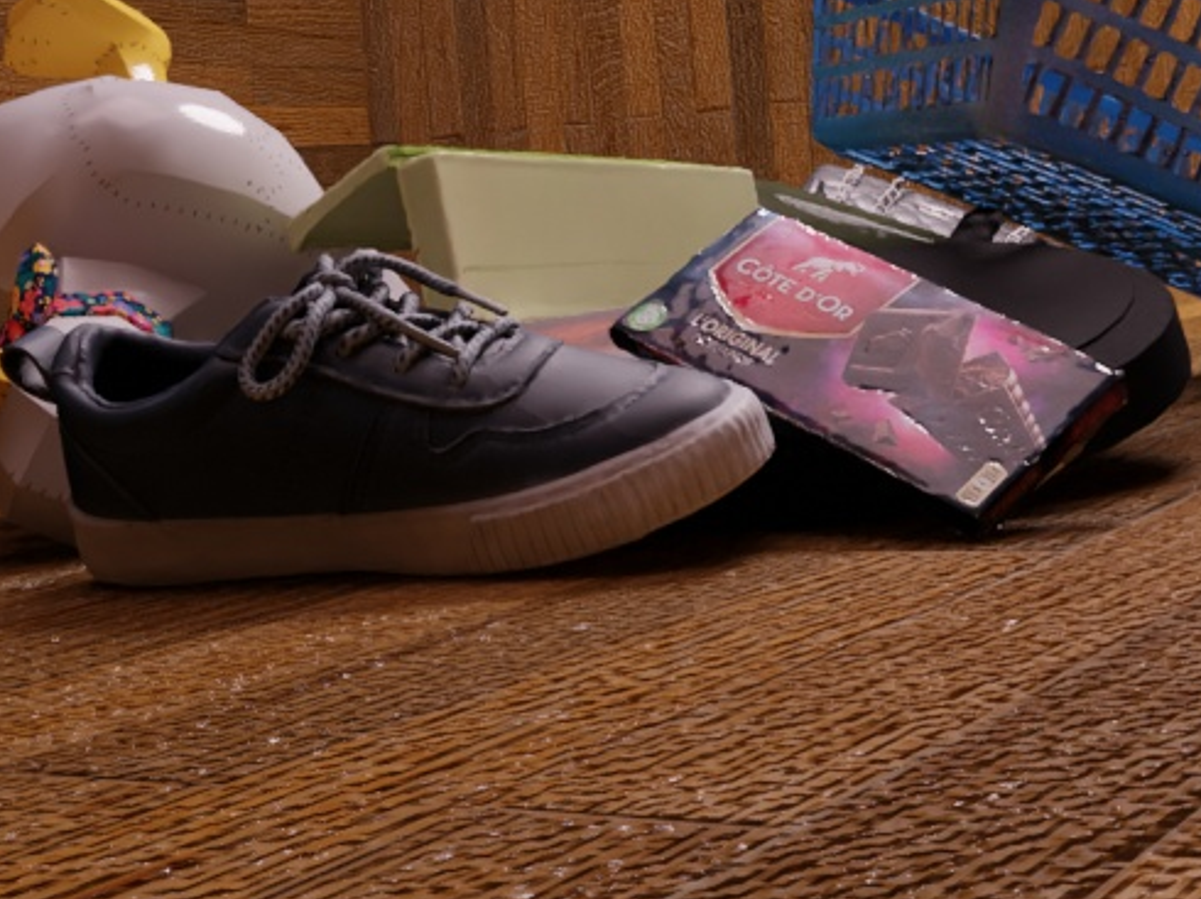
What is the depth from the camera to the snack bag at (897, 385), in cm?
69.8
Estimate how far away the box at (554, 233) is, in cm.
88.0
